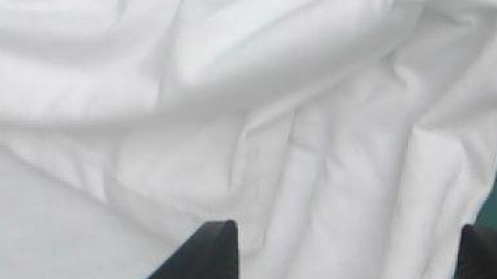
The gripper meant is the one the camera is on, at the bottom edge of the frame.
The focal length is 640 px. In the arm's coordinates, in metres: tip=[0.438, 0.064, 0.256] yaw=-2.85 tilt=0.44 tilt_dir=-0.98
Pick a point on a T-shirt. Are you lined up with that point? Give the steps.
T-shirt: pixel (185, 76)
Going straight down, the gripper lands at: (391, 194)
Error right in the image ~ -0.082 m
Error up in the image ~ 0.048 m
Image right, in the arm's axes = (cos(yaw), sin(yaw)) = (cos(-2.85), sin(-2.85)) = (-0.958, -0.287)
Image up, in the arm's axes = (-sin(yaw), cos(yaw)) = (0.287, -0.958)
Move = error right * image right + error up * image up = -0.082 * (-0.958, -0.287) + 0.048 * (0.287, -0.958) = (0.092, -0.022) m
New position = tip + move = (0.438, 0.064) + (0.092, -0.022) = (0.530, 0.042) m
Length of the move = sqrt(0.092**2 + (-0.022)**2) = 0.095 m
Lined up (within 0.02 m)? 0.095 >= 0.02, so no
